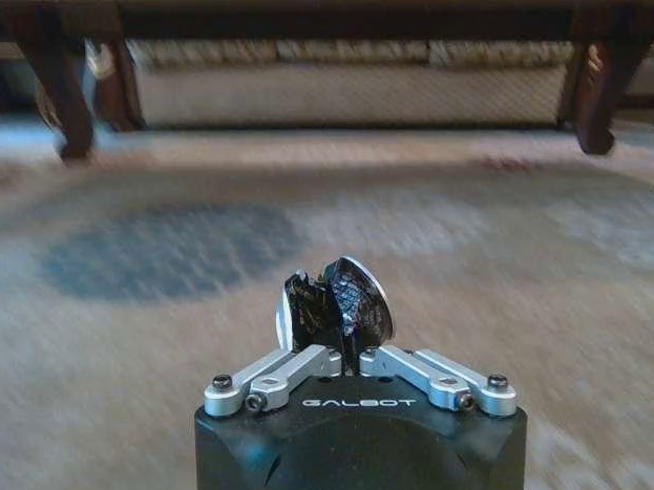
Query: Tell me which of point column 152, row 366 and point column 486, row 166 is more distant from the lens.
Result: Point column 486, row 166 is more distant.
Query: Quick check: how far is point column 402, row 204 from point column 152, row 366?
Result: Just about 54.9 cm.
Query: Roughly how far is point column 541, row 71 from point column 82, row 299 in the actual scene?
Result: The distance is about 177.6 cm.
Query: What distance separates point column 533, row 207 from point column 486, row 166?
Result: That's roughly 35.8 cm.
